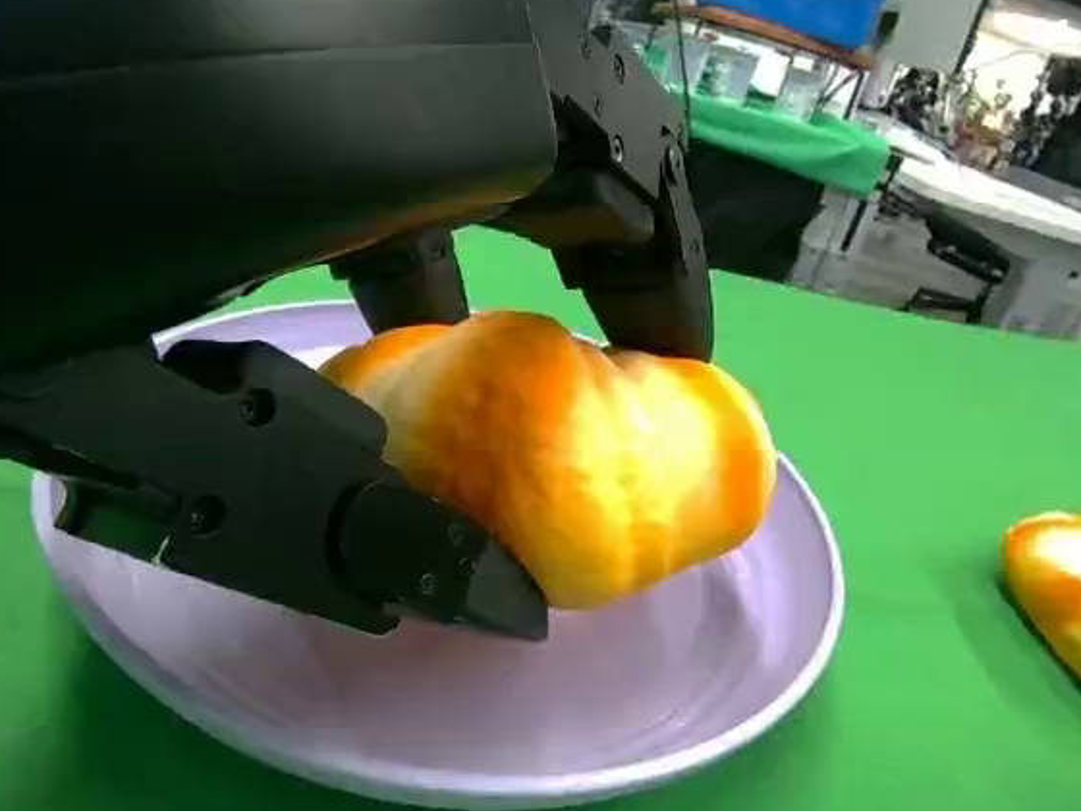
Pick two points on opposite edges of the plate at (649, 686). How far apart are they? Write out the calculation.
Physical size ≈ 14.3 cm
Edges: (100, 647), (838, 628)
Size in the image = sqrt((838 - 100)^2 + (647 - 628)^2) = 738 px
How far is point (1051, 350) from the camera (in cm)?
57.7
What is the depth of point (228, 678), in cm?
14.7
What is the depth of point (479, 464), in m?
0.12
